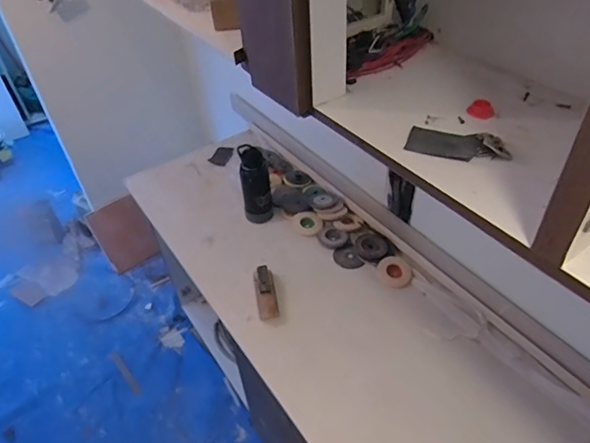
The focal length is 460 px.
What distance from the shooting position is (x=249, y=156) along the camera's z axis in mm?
1405

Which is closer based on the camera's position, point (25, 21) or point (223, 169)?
point (223, 169)

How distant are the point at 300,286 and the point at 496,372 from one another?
0.553 meters

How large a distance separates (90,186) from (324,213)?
1577 millimetres

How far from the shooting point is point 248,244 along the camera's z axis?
145.0cm

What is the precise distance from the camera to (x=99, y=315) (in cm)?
241.0

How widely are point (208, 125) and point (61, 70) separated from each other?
70.7 cm

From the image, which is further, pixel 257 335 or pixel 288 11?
pixel 257 335

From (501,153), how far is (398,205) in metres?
0.738

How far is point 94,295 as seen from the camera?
2533 mm

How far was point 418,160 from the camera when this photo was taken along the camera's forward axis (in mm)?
684

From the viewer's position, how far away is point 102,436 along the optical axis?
1.948 m

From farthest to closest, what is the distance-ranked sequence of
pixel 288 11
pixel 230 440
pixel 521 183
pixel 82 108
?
pixel 82 108
pixel 230 440
pixel 288 11
pixel 521 183

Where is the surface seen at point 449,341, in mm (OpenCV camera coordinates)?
(397, 308, 1180)

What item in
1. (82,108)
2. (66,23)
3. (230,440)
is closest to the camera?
(230,440)

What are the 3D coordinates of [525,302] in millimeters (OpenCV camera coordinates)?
(592, 207, 1178)

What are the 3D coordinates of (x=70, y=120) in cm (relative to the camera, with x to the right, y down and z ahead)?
(-111.4, -50.0, 233.3)

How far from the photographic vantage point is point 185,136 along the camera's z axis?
8.131 ft

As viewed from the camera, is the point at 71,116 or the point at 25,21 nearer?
the point at 25,21

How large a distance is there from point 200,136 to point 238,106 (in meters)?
0.492

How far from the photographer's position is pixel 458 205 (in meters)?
0.623

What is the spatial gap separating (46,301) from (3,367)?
0.401m

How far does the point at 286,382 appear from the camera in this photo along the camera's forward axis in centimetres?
108.7
